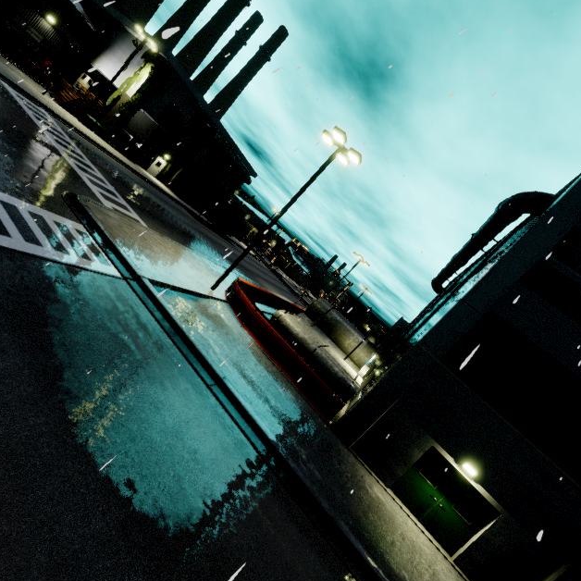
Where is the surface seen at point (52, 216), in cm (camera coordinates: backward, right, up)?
(-939, -757, 235)

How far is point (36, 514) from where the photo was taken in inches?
133

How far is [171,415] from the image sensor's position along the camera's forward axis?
6256 millimetres

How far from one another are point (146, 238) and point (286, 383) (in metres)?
9.41

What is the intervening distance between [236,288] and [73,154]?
41.7 ft

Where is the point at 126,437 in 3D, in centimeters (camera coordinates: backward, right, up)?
(-504, -280, -250)

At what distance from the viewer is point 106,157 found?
24871 millimetres

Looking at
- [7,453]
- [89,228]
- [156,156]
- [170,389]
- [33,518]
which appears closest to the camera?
[33,518]

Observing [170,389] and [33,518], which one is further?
[170,389]

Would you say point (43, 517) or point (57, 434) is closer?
point (43, 517)

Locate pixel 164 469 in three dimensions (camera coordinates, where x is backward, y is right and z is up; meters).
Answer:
(-5.09, -2.18, -3.09)

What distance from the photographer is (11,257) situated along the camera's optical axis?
646 cm

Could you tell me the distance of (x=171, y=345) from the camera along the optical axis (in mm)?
8526

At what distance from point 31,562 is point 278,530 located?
167 inches

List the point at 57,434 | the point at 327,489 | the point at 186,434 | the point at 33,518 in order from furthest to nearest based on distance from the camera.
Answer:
the point at 327,489 → the point at 186,434 → the point at 57,434 → the point at 33,518

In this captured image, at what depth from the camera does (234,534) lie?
510 cm

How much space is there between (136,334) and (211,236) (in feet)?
94.7

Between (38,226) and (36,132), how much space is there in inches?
447

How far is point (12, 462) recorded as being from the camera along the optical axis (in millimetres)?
3594

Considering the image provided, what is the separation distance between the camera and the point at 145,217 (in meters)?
18.3

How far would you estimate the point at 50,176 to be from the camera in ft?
39.3

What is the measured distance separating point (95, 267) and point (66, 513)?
6959 mm
